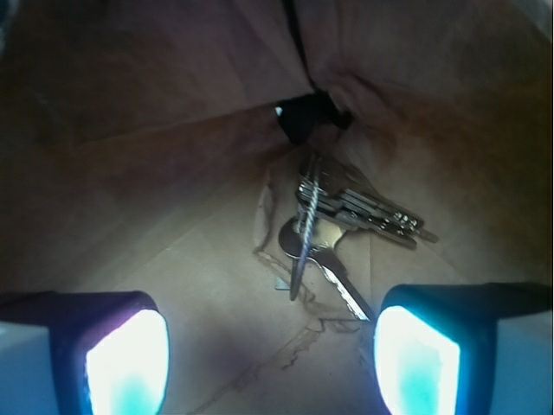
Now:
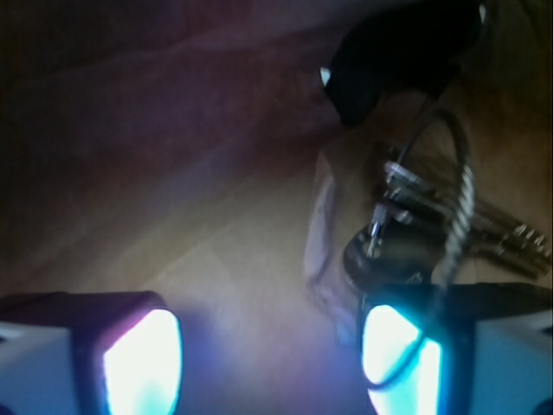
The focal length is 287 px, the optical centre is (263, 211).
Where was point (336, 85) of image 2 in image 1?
[286, 116]
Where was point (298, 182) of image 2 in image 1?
[257, 186]
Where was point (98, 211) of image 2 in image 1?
[127, 208]
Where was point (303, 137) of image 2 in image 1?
[263, 153]
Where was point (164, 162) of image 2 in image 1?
[168, 175]
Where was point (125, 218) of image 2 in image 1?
[145, 212]
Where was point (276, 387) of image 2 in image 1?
[237, 313]
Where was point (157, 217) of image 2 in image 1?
[165, 211]
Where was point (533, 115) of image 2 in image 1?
[416, 138]
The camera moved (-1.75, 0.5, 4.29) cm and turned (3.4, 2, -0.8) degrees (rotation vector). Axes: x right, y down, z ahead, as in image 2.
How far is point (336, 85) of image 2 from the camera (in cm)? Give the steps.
Same point in image 1: (286, 116)
Lens distortion: small
With the camera's turn undone = (286, 116) rotated by (-3.4, -2, 0.8) degrees = (277, 135)
Disparity in x = 277 - 336 = -59 px
Pixels from centre = 277 - 263 = 14 px
Depth = (focal length × move right - pixels from centre × move ahead) / disparity = (287 × (-1.75) - 14 × 4.29) / (-59) = (-502.25 - 60.06) / (-59) = -562.31 / (-59) = 9.5 cm
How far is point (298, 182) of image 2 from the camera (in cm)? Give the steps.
Same point in image 1: (257, 186)
Lens distortion: small
With the camera's turn undone = (257, 186) rotated by (-3.4, -2, 0.8) degrees = (247, 203)
Disparity in x = 247 - 298 = -51 px
Pixels from centre = 247 - 263 = -16 px
Depth = (focal length × move right - pixels from centre × move ahead) / disparity = (287 × (-1.75) - (-16) × 4.29) / (-51) = (-502.25 - (-68.64)) / (-51) = -433.61 / (-51) = 8.5 cm
